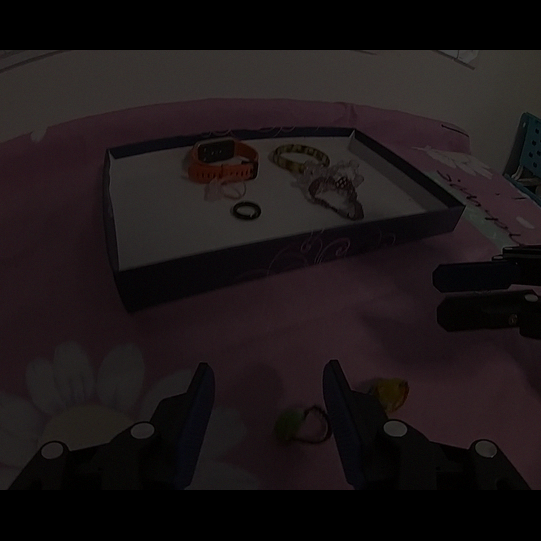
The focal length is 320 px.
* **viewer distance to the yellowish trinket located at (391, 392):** 13.9 cm
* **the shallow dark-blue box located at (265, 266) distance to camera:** 19.1 cm
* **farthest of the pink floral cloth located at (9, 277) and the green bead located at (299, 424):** The pink floral cloth
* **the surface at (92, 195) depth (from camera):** 25.6 cm
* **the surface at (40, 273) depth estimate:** 17.9 cm
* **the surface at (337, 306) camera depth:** 18.9 cm
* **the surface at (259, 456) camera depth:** 12.0 cm
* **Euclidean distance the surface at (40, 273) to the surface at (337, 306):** 20.4 cm
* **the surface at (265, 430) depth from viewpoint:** 12.9 cm
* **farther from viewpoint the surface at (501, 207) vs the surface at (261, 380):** The surface at (501, 207)
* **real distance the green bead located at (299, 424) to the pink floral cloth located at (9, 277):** 21.8 cm
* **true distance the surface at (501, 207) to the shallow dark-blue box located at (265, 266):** 38.1 cm
